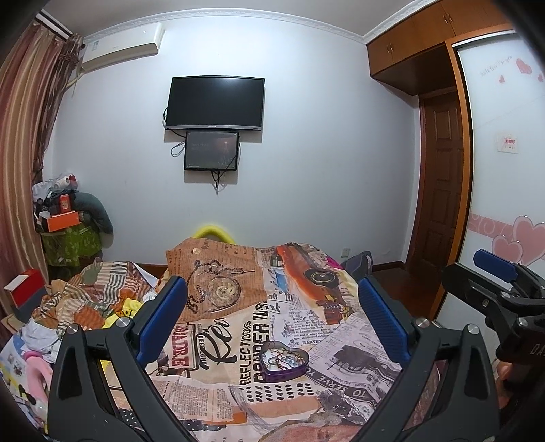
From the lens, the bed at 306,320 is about 51 centimetres away.
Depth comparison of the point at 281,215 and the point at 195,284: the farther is the point at 281,215.
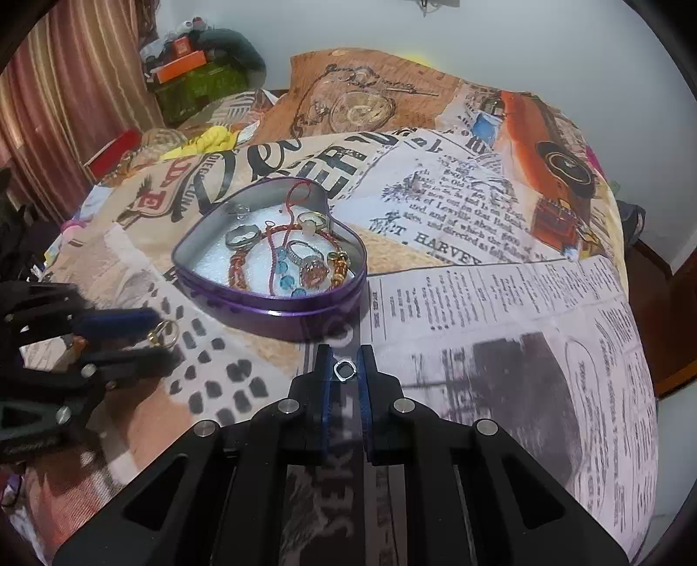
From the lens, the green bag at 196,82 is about 98 centimetres away.
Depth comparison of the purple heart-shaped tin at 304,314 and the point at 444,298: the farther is the point at 444,298.
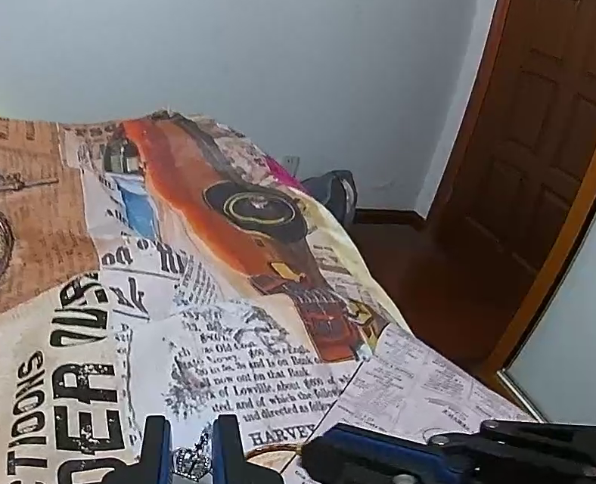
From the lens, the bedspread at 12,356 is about 27 centimetres away.
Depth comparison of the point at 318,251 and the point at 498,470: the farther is the point at 318,251.
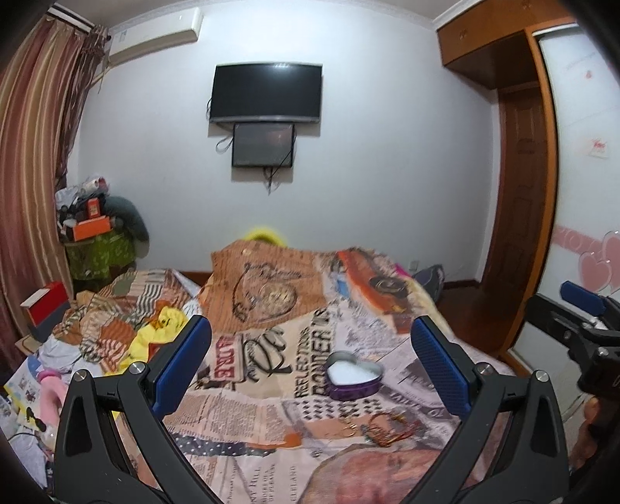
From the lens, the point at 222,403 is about 28 centimetres away.
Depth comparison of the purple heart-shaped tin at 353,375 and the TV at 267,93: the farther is the TV.
